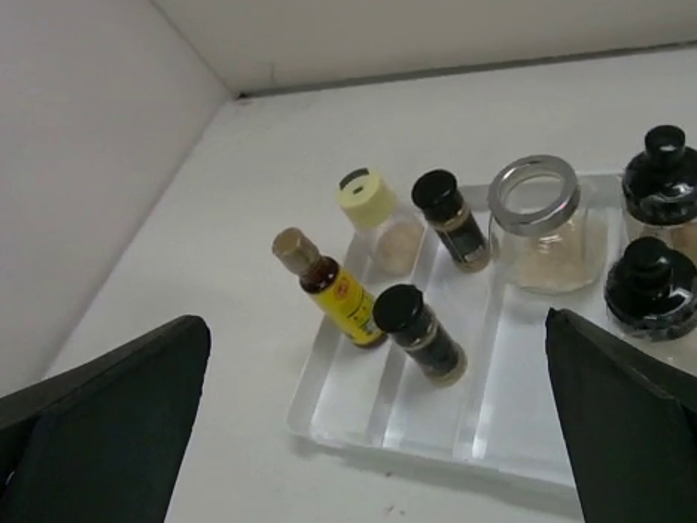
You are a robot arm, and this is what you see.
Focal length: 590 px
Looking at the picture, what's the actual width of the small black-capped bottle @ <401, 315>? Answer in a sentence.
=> The physical width of the small black-capped bottle @ <401, 315> comes out to 3.2 cm.
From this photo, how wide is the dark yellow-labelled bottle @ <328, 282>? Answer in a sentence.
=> The true width of the dark yellow-labelled bottle @ <328, 282> is 3.6 cm.
